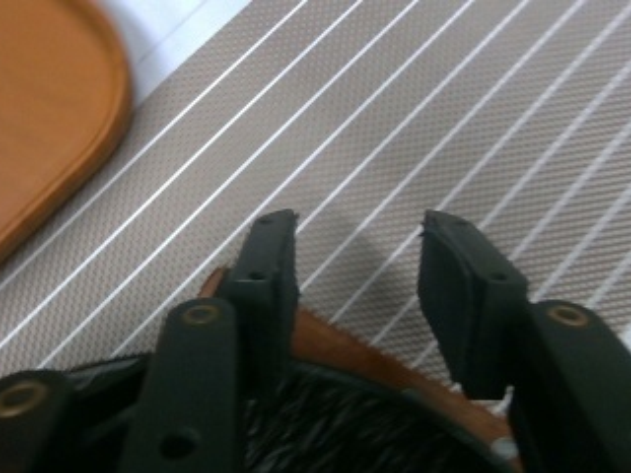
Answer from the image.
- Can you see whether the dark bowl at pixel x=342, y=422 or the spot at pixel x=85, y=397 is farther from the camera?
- The dark bowl at pixel x=342, y=422.
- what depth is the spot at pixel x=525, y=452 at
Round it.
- 0.07 meters.
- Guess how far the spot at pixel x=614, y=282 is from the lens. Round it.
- 0.12 meters.
